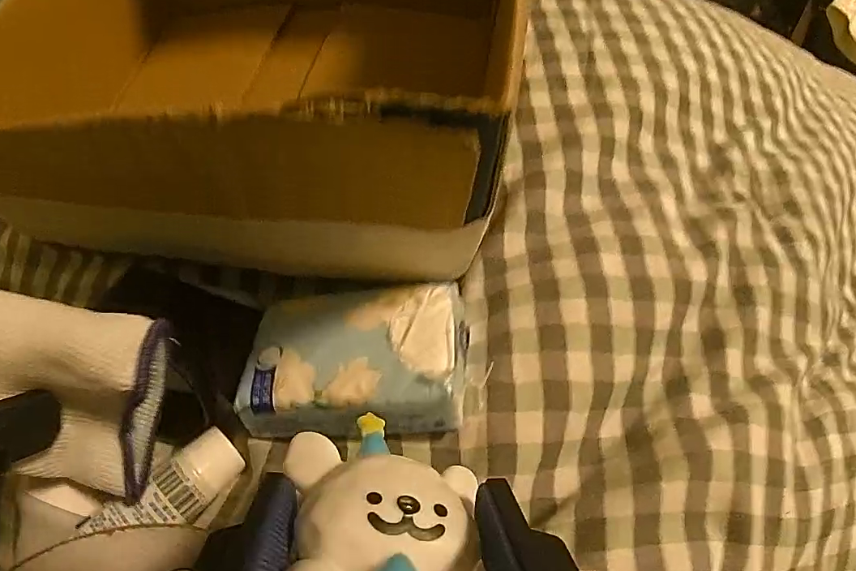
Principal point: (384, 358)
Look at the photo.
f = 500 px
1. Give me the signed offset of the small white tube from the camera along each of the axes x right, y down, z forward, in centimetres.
[-6.6, 3.9, 16.1]
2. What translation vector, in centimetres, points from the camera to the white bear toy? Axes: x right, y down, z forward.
[0.0, 3.8, 9.6]
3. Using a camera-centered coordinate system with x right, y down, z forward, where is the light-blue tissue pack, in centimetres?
[-0.7, 0.2, 15.3]
